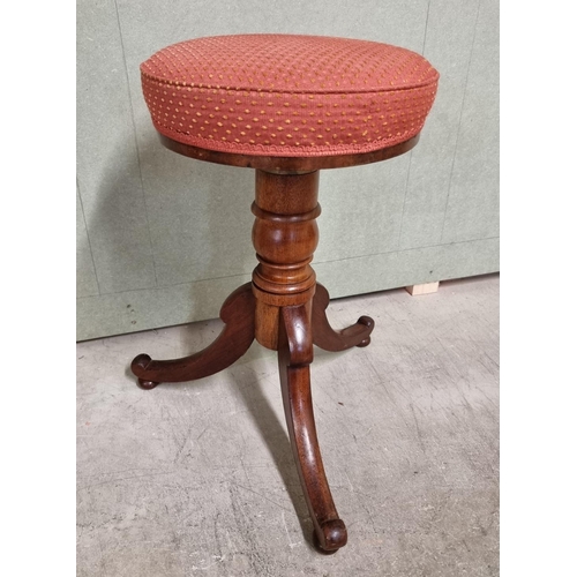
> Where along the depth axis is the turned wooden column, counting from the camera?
104.5 cm
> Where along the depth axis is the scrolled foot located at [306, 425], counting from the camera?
109.1 cm
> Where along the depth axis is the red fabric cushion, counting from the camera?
83.9 cm
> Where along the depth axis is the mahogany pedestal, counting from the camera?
109.7 cm
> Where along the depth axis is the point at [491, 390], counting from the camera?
129.6 cm
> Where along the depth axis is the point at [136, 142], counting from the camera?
124.7 cm
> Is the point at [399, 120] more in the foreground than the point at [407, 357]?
yes
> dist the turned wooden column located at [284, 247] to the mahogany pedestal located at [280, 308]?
9.2 cm
